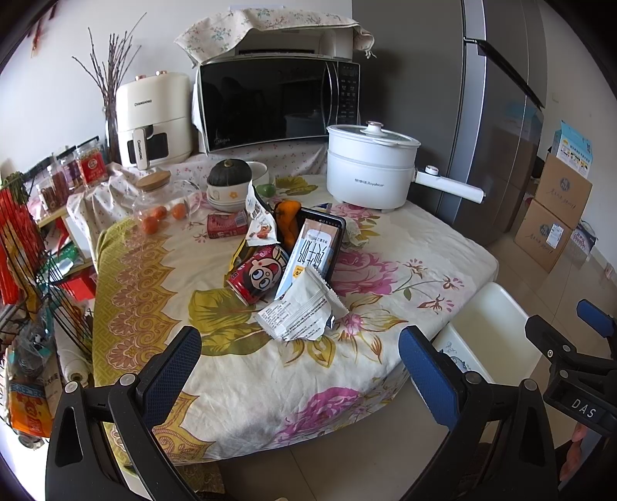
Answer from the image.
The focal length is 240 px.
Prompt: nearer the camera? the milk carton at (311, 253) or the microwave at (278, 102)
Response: the milk carton

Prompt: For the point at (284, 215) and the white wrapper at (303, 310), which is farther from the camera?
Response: the point at (284, 215)

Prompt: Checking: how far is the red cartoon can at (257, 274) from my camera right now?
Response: approximately 30.6 cm

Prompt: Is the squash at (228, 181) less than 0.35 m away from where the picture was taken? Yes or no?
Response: no

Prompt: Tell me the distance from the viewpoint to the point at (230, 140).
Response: approximately 53.0 cm

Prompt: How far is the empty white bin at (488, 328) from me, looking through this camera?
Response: approximately 43.8 cm

